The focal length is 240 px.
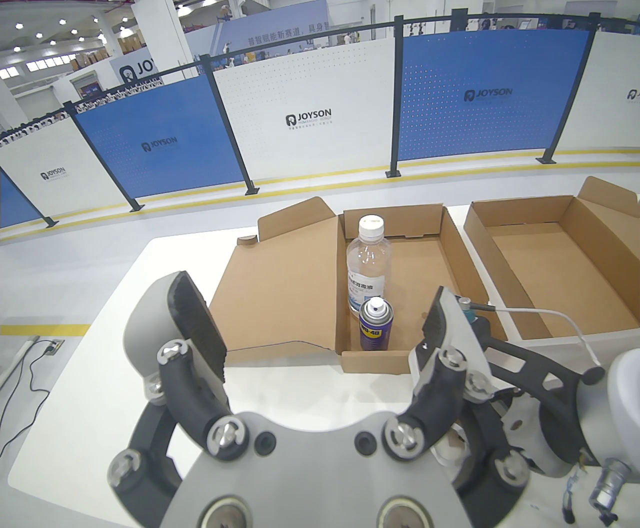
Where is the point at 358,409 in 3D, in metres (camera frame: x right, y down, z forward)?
(0.059, 0.184, 0.321)

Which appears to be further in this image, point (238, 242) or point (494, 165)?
point (494, 165)

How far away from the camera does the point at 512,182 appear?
6.394 feet

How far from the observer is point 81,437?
34.3 centimetres

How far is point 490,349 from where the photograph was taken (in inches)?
8.24

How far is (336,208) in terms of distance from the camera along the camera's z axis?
2.061m

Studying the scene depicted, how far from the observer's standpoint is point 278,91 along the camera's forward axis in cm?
193.6

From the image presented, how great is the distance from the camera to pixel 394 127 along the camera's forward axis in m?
2.082

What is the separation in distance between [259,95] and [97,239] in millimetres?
2182

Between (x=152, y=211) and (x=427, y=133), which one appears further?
(x=152, y=211)

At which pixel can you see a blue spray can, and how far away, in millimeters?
(377,322), 298 millimeters

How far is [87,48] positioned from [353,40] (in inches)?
105.70

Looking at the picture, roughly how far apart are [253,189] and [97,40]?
84.80 inches

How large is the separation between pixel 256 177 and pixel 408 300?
2.466 m

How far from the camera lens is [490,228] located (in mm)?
503

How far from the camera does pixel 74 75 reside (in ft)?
6.946

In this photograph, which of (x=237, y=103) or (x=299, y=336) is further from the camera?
(x=237, y=103)

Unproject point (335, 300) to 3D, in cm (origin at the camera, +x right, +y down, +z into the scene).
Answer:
(3.2, 4.0, 36.5)

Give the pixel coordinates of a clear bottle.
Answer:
(368, 265)
